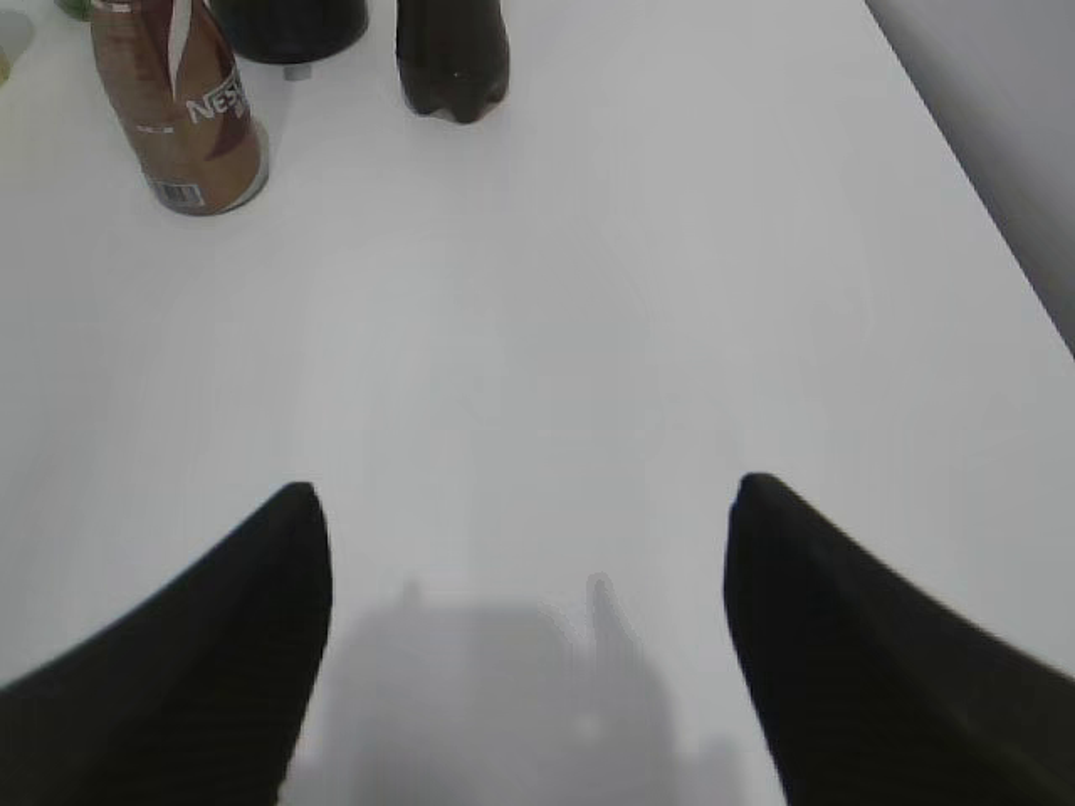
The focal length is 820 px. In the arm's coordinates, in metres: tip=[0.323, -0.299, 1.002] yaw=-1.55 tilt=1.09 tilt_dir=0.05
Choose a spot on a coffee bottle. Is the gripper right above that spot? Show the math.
Coffee bottle: at (177, 109)
Spot straight below the gripper: (552, 787)
Gap right in the image ≈ -0.150 m
Gap up in the image ≈ 0.248 m
Image right, in the arm's axes = (cos(yaw), sin(yaw)) = (cos(-1.55), sin(-1.55)) = (0.021, -1.000)
Image up, in the arm's axes = (-sin(yaw), cos(yaw)) = (1.000, 0.021)
Move = gap right × image right + gap up × image up = -0.150 × (0.021, -1.000) + 0.248 × (1.000, 0.021) = (0.245, 0.155) m
New position = tip + move = (0.323, -0.299) + (0.245, 0.155) = (0.568, -0.144) m
Length of the move = √(0.245² + 0.155²) = 0.290 m
Lined up (within 0.02 m)? 0.290 ≥ 0.02, so no
